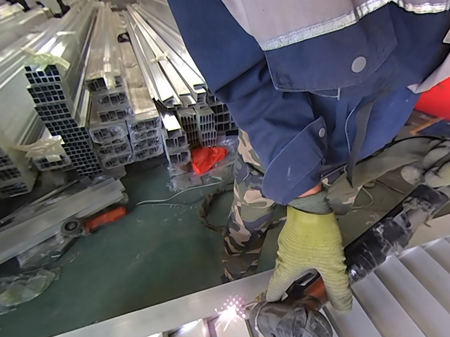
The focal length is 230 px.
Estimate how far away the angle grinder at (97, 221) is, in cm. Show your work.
Opposite edges: (60, 229), (127, 213)
True size: about 34.7 cm
Size in pixels = sqrt((127 - 60)^2 + (229 - 213)^2) = 69 px
Distance from the camera = focal length * true size / size in pixels = 230 * 34.7 / 69 = 115.7 cm
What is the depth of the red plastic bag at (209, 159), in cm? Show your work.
Opposite edges: (191, 153), (227, 153)
True size: about 24.4 cm
Size in pixels = 227 - 191 = 36 px
Distance from the camera = focal length * true size / size in pixels = 230 * 24.4 / 36 = 155.9 cm
